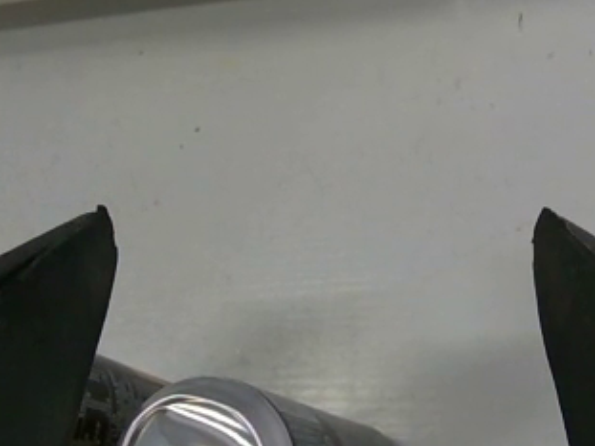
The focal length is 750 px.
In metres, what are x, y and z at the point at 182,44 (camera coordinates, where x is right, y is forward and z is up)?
(-0.072, 0.469, 0.112)

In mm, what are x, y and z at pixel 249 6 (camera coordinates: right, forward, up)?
(-30, 464, 136)

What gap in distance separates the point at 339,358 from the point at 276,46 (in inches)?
7.50

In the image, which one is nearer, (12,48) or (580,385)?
(580,385)

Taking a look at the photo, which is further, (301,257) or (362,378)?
(301,257)

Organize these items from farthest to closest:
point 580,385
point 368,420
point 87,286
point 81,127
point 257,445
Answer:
1. point 81,127
2. point 368,420
3. point 257,445
4. point 87,286
5. point 580,385

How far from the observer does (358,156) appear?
1.310ft

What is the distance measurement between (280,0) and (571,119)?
0.635 feet

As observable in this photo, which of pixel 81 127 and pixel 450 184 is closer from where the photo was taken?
pixel 450 184

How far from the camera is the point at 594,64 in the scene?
37.6 cm

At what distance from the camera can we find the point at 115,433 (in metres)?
0.276

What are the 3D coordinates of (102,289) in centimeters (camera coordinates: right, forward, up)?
(-3.7, 14.9, -1.2)

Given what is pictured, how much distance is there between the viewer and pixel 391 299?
365mm

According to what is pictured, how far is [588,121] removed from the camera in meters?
0.365

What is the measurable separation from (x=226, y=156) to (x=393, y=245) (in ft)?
0.369

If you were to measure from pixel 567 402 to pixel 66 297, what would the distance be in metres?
0.085

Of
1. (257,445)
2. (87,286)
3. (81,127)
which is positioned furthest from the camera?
(81,127)

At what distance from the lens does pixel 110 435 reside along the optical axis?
27.4cm

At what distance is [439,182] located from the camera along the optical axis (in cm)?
37.9

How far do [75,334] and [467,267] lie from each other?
253 mm

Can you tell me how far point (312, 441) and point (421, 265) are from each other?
0.155 metres

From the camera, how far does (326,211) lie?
0.393 meters

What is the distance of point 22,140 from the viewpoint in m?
0.480
